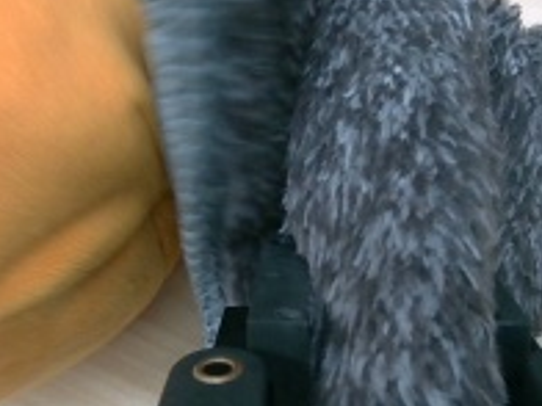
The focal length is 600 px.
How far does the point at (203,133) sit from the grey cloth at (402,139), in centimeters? Estimated: 3.1 cm.
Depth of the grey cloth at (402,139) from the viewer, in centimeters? Somewhere near 7.6 cm.
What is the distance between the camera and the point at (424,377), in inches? Approximately 2.5 in.
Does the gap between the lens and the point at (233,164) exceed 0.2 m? No.
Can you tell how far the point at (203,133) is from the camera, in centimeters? About 9.2 cm from the camera.
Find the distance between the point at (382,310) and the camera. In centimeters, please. 6.9 cm.
